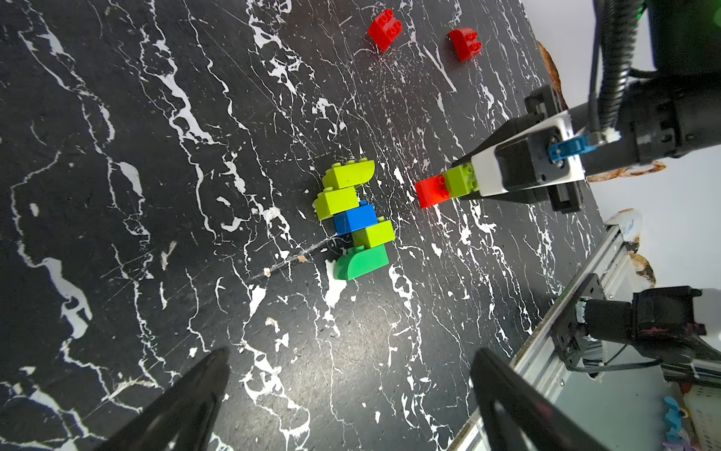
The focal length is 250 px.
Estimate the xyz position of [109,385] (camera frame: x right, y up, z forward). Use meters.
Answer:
(-0.159, -0.101, 0.165)

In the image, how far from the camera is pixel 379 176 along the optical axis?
29.2cm

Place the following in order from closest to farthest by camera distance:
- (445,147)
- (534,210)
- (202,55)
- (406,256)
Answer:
(202,55)
(406,256)
(445,147)
(534,210)

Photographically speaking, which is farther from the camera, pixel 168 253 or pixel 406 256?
pixel 406 256

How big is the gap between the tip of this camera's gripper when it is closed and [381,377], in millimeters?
190

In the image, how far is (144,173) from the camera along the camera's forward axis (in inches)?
7.49

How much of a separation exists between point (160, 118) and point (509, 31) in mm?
609

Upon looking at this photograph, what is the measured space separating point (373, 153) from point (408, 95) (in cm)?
10.5

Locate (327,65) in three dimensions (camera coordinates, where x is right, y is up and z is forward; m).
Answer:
(-0.027, 0.162, 0.282)

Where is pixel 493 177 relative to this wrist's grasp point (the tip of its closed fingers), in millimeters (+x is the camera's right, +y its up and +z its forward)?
(93, 77, 70)

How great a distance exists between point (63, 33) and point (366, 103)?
254mm

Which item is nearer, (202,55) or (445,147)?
(202,55)

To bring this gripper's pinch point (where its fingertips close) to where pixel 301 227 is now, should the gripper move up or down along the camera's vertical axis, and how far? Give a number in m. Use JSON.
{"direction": "up", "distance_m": 0.044}

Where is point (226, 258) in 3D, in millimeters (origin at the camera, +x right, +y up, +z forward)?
(-103, -29, 207)

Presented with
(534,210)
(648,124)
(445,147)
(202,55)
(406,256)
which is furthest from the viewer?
(534,210)

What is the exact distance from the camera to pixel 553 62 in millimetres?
583

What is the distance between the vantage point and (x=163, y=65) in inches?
8.16

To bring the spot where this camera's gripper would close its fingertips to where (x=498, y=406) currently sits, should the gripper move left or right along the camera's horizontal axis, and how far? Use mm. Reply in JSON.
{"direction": "right", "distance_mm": 49}

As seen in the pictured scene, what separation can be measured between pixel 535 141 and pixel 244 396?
0.266 m

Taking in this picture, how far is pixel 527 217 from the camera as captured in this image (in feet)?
1.386

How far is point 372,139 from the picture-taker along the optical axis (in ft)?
0.966

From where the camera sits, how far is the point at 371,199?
282 mm

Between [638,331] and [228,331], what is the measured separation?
53.3 centimetres

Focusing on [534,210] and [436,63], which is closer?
[436,63]

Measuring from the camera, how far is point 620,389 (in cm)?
47.4

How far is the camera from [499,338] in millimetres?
346

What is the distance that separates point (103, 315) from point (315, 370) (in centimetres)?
16.0
